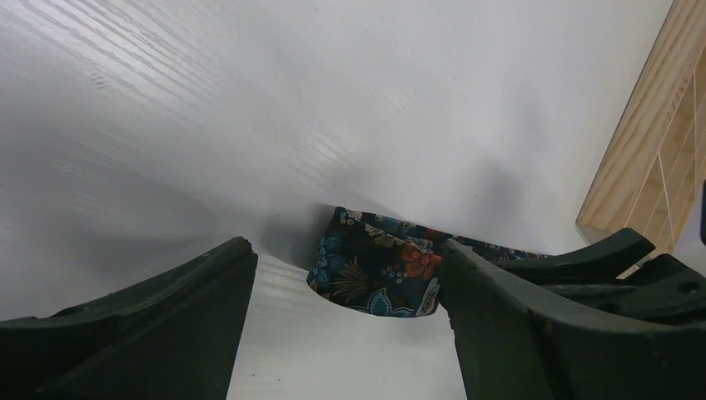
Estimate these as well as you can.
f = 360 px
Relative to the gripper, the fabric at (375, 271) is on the right.
